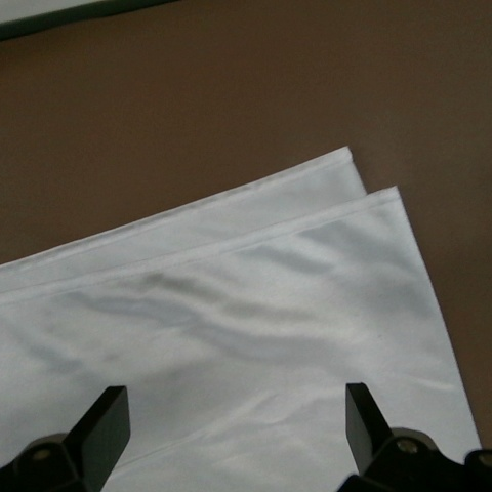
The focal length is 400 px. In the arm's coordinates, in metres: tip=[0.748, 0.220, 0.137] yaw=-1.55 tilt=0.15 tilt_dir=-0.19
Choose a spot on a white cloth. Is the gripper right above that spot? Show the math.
White cloth: at (325, 181)
Spot straight below the gripper: (243, 332)
Offset right in the picture ≈ 0.063 m
Offset up in the picture ≈ 0.112 m
Picture right, in the arm's axes = (cos(yaw), sin(yaw)) = (cos(-1.55), sin(-1.55)) = (0.021, -1.000)
Picture up, in the arm's axes = (-sin(yaw), cos(yaw)) = (1.000, 0.021)
Move = offset right × picture right + offset up × picture up = 0.063 × (0.021, -1.000) + 0.112 × (1.000, 0.021) = (0.113, -0.061) m
New position = tip + move = (0.748, 0.220) + (0.113, -0.061) = (0.861, 0.159) m
Distance to move = √(0.113² + (-0.061)²) = 0.128 m
Lined up (within 0.02 m)? 0.128 ≥ 0.02, so no
